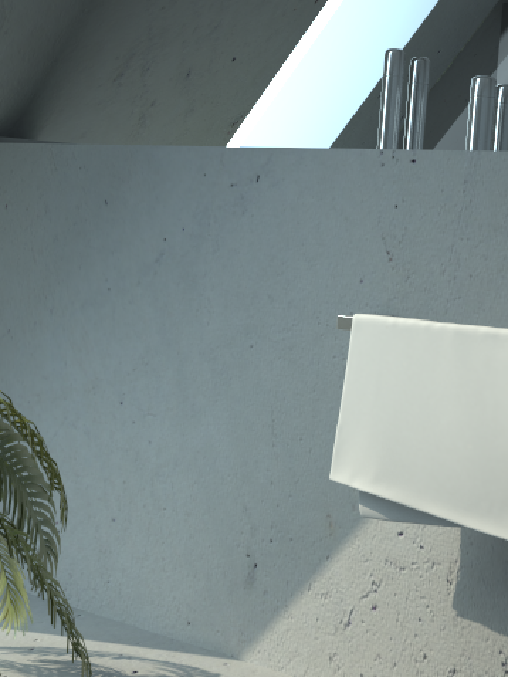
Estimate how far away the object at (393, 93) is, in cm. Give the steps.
Edge pixels: (395, 48), (388, 149)
Real span ≈ 22.8 cm
Span in pixels = √((395 − 388)² + (149 − 48)²) = 101 px
Focal length ≈ 1260 px
Depth = focal length × real span / span in pixels = 1260 × 22.8 / 101 = 284.4 cm
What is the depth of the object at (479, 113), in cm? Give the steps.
Edge pixels: (484, 75), (478, 150)
Real span ≈ 16.2 cm
Span in pixels = √((484 − 478)² + (150 − 75)²) = 75 px
Depth = focal length × real span / span in pixels = 1260 × 16.2 / 75 = 272.2 cm
